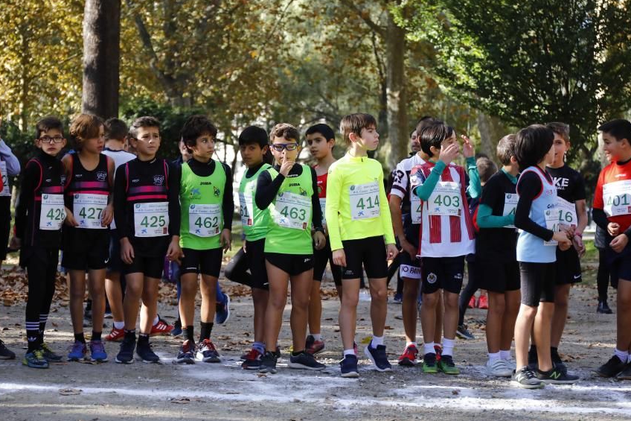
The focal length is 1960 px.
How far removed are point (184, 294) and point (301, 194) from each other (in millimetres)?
1319

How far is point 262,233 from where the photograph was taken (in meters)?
15.5

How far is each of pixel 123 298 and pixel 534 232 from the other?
4.05 meters

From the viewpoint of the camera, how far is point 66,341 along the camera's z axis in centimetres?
1805

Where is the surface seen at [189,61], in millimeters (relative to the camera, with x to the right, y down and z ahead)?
(-3776, -4455, 58710)

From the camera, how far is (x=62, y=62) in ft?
213

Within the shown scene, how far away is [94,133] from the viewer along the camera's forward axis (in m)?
15.6

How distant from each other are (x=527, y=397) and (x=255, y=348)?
2858 mm

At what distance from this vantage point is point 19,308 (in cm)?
2307

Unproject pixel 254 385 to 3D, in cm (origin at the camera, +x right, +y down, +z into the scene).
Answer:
(-44, 126, 1408)

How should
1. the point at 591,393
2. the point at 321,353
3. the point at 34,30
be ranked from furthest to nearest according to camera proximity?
1. the point at 34,30
2. the point at 321,353
3. the point at 591,393

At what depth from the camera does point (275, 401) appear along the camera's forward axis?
12996mm

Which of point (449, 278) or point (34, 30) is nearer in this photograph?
point (449, 278)

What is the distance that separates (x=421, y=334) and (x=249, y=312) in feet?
15.0

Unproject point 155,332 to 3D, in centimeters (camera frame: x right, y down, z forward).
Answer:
(-156, 120, 1923)

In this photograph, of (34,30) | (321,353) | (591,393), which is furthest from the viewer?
(34,30)

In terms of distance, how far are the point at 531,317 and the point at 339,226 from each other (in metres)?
1.83

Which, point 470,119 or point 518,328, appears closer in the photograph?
point 518,328

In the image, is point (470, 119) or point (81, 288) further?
point (470, 119)

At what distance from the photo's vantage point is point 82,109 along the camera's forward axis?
31.5m

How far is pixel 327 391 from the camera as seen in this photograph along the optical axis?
544 inches

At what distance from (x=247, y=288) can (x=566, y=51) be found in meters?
8.36

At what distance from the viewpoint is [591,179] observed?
6644 centimetres
